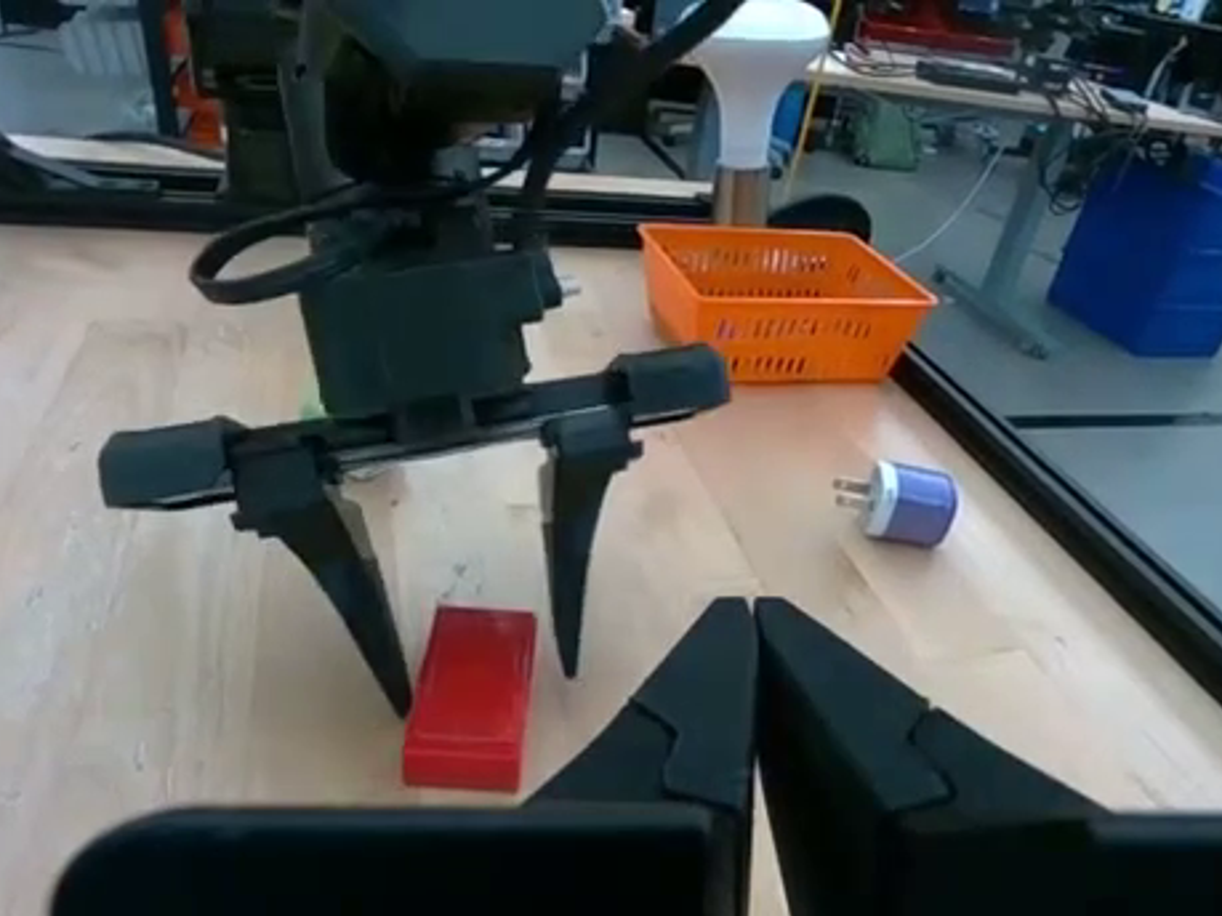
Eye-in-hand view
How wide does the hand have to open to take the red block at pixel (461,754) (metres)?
around 0.034 m
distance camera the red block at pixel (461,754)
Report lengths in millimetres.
around 248 mm
